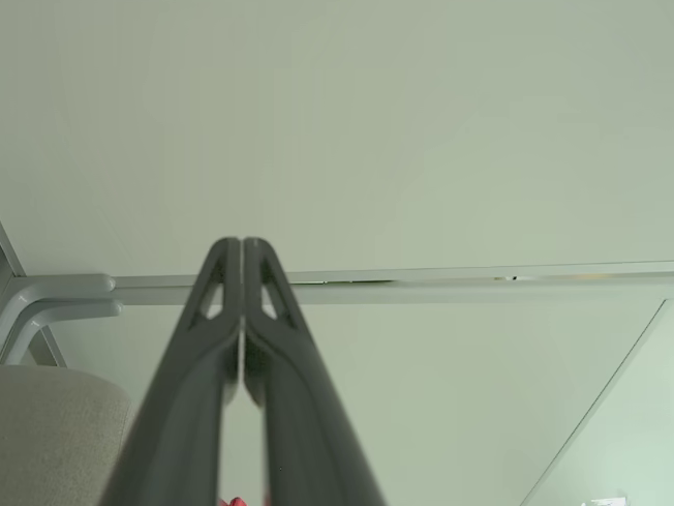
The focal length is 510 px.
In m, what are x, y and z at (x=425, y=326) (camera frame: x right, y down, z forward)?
(0.151, 0.129, 0.956)

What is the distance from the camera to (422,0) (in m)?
0.58

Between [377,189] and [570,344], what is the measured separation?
50.5 centimetres

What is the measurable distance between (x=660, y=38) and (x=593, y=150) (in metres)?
0.15

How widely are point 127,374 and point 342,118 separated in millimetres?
682

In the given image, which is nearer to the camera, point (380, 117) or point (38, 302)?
point (380, 117)

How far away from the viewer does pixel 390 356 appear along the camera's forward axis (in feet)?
3.30

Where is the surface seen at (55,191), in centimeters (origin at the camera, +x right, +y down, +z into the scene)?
(-41.2, -8.9, 68.6)

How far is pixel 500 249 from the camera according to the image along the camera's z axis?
868 millimetres

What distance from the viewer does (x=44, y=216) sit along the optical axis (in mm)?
712

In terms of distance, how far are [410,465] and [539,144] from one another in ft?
2.81

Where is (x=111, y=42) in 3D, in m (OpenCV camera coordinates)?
(-0.265, -0.252, 0.556)

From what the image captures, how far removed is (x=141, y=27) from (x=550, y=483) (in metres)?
1.40

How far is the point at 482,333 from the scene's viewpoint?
98.2 centimetres

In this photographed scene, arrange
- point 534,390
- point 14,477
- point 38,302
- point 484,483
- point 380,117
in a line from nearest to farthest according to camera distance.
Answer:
point 14,477
point 380,117
point 38,302
point 534,390
point 484,483

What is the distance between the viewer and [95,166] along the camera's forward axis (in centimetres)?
66.7

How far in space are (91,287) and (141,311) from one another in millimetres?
105

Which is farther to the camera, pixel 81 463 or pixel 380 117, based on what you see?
pixel 380 117

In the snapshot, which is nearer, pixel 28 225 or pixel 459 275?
pixel 28 225

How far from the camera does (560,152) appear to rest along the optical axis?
748 millimetres

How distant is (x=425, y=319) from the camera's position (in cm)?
94.5

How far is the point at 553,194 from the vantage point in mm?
798

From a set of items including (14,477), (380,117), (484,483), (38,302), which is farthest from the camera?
(484,483)
